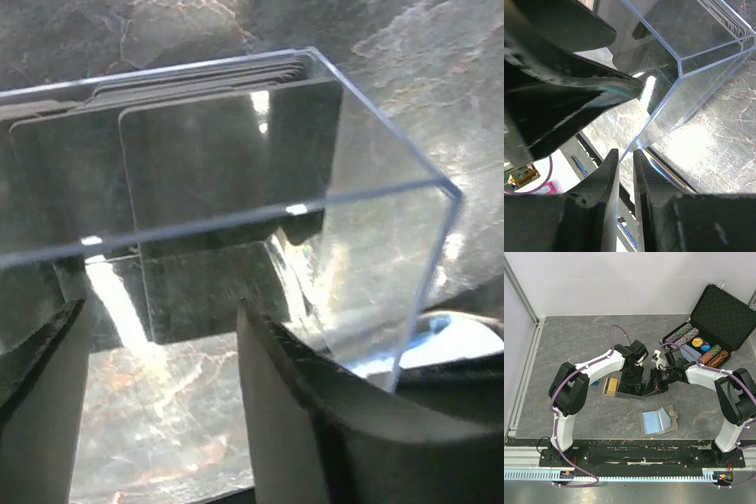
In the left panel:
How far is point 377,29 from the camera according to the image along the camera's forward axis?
0.471 feet

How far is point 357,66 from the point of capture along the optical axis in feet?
0.488

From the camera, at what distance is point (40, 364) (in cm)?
9.3

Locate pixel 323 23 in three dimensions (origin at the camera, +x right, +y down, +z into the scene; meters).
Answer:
(0.017, -0.057, 0.138)

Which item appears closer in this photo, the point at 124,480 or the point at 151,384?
the point at 151,384

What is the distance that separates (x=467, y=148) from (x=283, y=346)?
0.105 m

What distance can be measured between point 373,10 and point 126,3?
0.062 meters

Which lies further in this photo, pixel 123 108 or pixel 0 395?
pixel 123 108

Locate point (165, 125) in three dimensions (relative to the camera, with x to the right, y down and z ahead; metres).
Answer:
(-0.021, -0.031, 0.129)

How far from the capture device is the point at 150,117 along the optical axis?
0.129 metres

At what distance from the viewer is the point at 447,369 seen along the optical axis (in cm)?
13.6

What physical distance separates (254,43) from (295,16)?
0.038 feet

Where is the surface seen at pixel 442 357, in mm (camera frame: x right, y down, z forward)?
(85, 48, 259)

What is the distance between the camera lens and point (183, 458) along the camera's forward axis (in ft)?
0.902

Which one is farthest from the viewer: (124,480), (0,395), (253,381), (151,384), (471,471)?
(124,480)

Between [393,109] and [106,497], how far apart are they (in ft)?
0.802

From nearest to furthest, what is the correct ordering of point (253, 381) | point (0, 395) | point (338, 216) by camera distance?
point (0, 395), point (253, 381), point (338, 216)

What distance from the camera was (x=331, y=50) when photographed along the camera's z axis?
0.144 meters

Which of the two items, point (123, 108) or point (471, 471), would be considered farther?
point (123, 108)

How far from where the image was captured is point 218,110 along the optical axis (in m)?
0.132

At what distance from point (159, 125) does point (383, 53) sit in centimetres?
6.4

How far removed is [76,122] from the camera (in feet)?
0.414

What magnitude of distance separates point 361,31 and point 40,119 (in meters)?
0.085
